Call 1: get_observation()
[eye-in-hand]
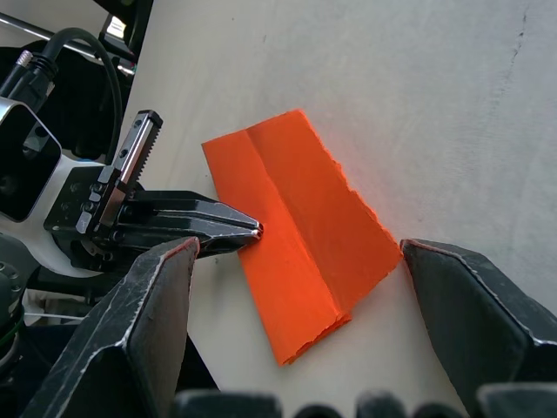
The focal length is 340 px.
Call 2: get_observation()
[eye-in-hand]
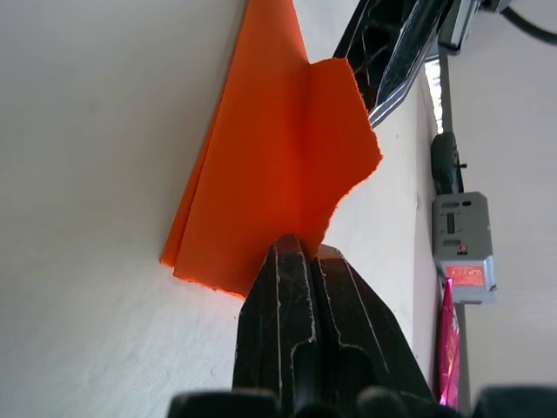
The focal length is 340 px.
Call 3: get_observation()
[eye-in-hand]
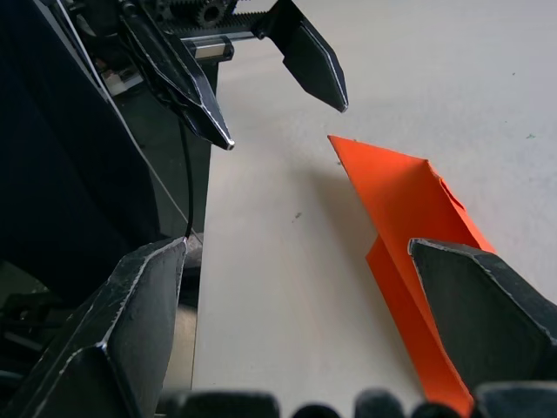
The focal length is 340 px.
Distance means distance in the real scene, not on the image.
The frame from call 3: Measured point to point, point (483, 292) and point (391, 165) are 107mm apart.
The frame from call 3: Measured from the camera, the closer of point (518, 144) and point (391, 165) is point (391, 165).
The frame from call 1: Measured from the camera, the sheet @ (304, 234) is 132mm away.
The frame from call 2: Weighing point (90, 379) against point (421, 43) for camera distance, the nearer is point (90, 379).
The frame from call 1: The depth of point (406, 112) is 118mm.
